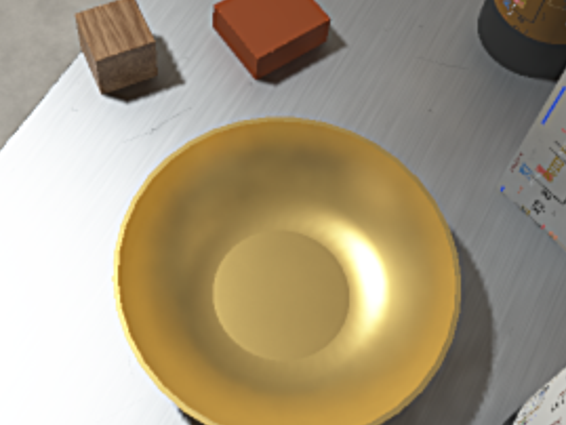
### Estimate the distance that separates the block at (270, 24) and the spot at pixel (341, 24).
6.0 centimeters

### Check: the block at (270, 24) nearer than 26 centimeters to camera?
no

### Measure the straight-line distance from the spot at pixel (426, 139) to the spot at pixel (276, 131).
10.7 centimeters

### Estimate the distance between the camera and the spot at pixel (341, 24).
65.2 centimeters

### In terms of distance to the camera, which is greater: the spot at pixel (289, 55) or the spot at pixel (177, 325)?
the spot at pixel (289, 55)

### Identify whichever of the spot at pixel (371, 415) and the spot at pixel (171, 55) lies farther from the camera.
the spot at pixel (171, 55)

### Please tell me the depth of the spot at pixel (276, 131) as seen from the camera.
56.8 centimeters

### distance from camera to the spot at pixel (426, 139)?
61.8 centimeters

